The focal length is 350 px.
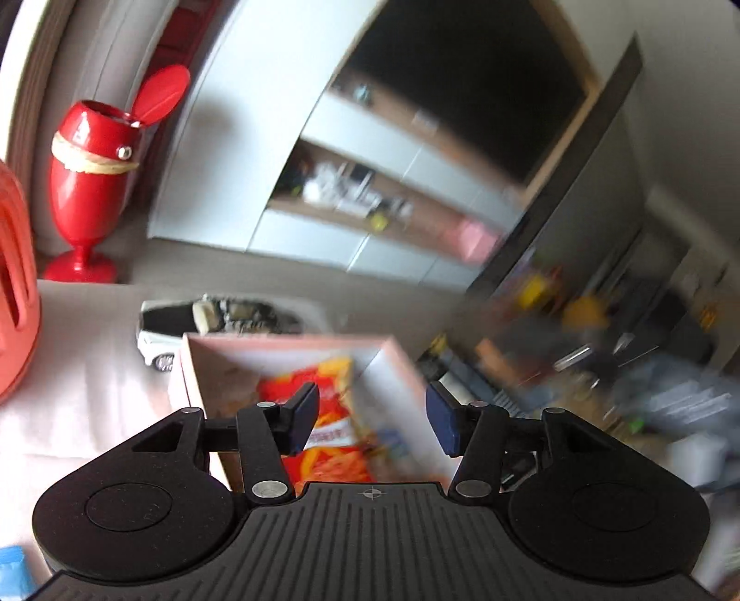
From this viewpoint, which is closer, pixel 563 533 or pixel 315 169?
pixel 563 533

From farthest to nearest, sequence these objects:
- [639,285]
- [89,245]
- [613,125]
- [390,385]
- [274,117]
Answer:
[613,125] → [639,285] → [274,117] → [89,245] → [390,385]

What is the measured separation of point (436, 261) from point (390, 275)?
13.52 inches

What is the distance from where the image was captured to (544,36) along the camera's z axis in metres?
1.329

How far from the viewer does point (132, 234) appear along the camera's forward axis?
111.3 centimetres

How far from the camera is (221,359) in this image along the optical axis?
0.214 m

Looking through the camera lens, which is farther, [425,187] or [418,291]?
[418,291]

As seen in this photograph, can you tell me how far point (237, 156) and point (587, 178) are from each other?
2685mm

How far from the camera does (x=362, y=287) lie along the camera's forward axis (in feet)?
5.875

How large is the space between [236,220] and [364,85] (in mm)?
790

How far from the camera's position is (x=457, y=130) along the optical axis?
1.638 metres

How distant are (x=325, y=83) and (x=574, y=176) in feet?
7.029

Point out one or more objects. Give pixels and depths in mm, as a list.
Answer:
- open pink box (393, 356): 324 mm
- white tablecloth (83, 370): 185 mm
- red flip-lid bin (93, 176): 542 mm
- red spicy-strip packet (331, 416): 253 mm
- toy car (222, 324): 266 mm

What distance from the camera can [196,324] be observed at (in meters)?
0.253

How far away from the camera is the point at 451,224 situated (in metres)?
2.313

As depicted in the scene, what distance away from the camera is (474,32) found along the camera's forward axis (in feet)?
3.989

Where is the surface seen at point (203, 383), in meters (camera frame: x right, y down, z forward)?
(-0.111, 0.052, 0.206)

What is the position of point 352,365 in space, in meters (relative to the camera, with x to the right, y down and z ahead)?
(-0.018, 0.055, 0.313)
